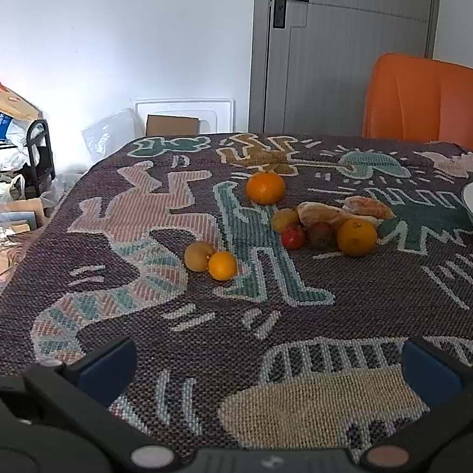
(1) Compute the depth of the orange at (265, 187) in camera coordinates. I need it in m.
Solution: 0.444 metres
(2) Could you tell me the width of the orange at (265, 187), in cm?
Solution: 4.4 centimetres
